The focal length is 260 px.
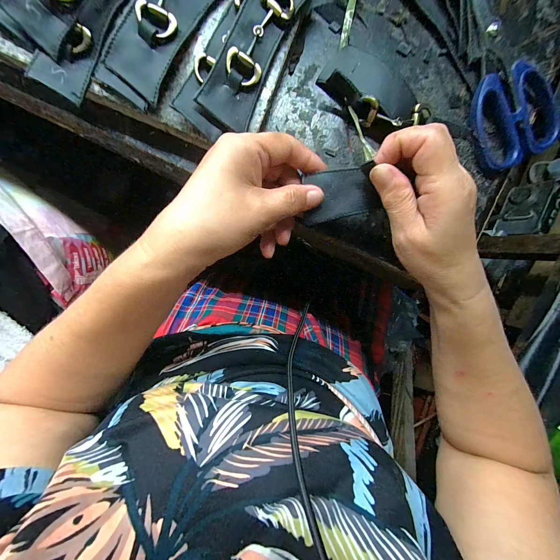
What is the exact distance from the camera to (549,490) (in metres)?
0.23

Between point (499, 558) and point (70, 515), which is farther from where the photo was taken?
point (499, 558)

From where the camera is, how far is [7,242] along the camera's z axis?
254 mm

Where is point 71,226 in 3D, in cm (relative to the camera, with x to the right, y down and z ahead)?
(-26.1, -6.7, 33.0)

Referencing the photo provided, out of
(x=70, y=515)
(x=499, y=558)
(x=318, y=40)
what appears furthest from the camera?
(x=318, y=40)

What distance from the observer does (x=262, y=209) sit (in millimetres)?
168

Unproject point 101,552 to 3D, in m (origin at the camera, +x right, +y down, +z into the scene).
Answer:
(-0.089, 0.136, 0.131)

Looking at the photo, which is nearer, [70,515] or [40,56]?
[70,515]

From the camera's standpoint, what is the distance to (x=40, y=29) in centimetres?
17.5

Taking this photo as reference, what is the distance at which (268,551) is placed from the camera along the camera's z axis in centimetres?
14.0

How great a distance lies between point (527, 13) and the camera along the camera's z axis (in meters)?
0.24

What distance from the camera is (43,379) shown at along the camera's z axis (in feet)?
0.65

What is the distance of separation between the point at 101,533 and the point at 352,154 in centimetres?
30.5

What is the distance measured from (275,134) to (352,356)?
27.1cm

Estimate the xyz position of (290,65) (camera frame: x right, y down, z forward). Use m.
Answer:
(0.009, -0.181, 0.222)

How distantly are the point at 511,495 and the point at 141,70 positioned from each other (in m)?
0.43

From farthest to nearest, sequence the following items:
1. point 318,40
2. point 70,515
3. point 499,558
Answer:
point 318,40 > point 499,558 > point 70,515

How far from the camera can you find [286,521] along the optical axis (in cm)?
15.5

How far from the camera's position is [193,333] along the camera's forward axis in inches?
11.47

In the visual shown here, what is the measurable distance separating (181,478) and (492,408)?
0.833 feet

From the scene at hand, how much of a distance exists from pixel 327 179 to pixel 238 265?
0.750 ft

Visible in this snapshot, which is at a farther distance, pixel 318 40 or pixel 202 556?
pixel 318 40

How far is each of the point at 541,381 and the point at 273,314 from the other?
0.42m
